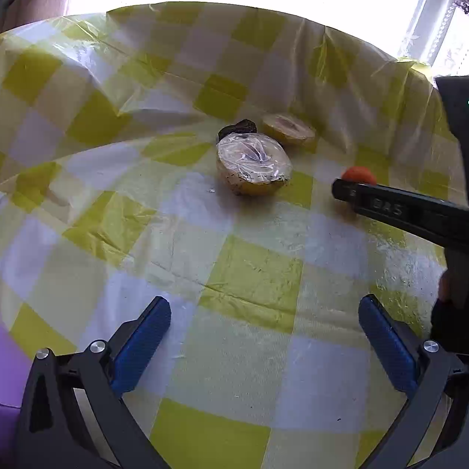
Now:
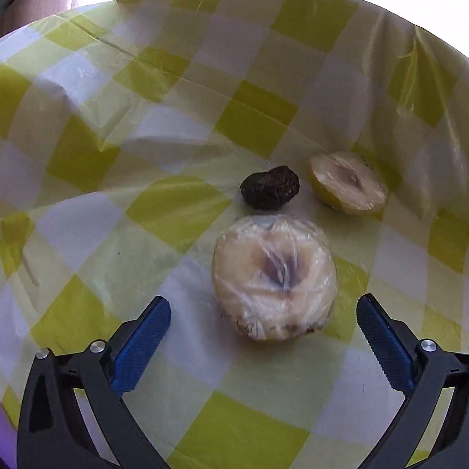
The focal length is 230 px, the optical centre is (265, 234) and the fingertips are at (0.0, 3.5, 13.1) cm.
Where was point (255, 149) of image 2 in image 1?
[223, 117]
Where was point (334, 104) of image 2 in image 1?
[273, 83]
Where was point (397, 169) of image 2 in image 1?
[321, 120]
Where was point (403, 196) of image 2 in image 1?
[329, 139]
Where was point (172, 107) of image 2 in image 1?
[162, 91]
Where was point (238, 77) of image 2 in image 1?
[208, 71]
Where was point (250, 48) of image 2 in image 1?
[216, 51]
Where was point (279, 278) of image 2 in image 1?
[257, 157]
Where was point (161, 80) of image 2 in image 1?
[152, 74]
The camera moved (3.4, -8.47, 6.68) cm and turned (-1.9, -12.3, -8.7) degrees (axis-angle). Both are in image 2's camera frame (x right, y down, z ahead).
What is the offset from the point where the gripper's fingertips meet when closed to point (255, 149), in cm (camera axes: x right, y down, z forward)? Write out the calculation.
Match in image 1: (223, 117)
Lens distortion: too large to triangulate
Depth by eye ≈ 19.3 cm
Right of the camera ≈ -0.8 cm
Down from the camera ≈ -7.6 cm
Offset = (right, down, depth) − fingertips = (-0.8, -7.6, 19.3) − (0.0, 3.5, 13.1) = (-0.8, -11.1, 6.2) cm
Between the fingers? no
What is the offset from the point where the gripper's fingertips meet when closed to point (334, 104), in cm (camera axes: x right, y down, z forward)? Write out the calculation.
Match in image 1: (273, 83)
Lens distortion: too large to triangulate
Depth by eye ≈ 16.3 cm
Right of the camera ≈ 5.8 cm
Down from the camera ≈ -10.9 cm
Offset = (right, down, depth) − fingertips = (5.8, -10.9, 16.3) − (0.0, 3.5, 13.1) = (5.8, -14.4, 3.2) cm
Between the fingers? no
